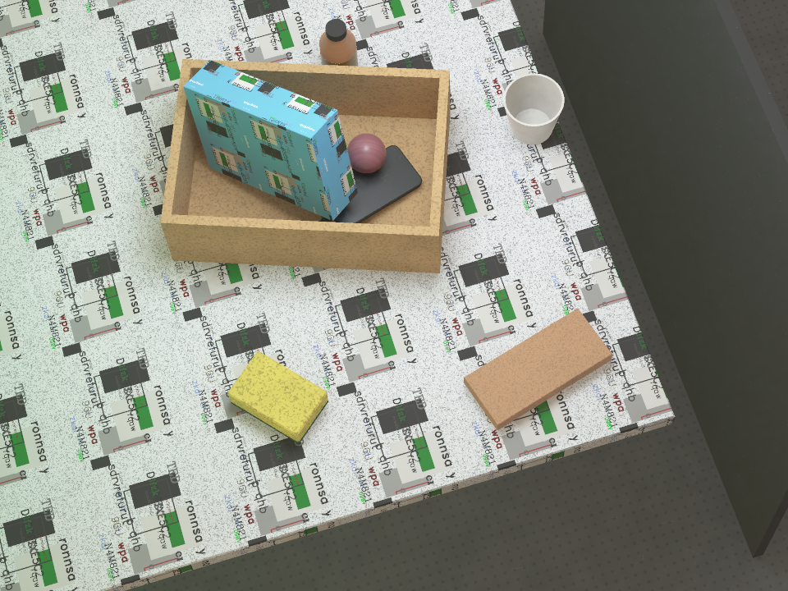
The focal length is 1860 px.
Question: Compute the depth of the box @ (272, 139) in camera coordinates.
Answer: 2.53m.

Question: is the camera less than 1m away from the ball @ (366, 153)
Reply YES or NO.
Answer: NO.

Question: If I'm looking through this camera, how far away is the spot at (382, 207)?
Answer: 2.65m.

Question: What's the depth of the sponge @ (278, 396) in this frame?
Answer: 2.52m.

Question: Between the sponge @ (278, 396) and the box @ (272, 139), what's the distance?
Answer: 0.35m.

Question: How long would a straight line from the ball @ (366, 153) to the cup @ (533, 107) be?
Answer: 0.27m.

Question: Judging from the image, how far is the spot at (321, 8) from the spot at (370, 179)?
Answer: 0.32m.

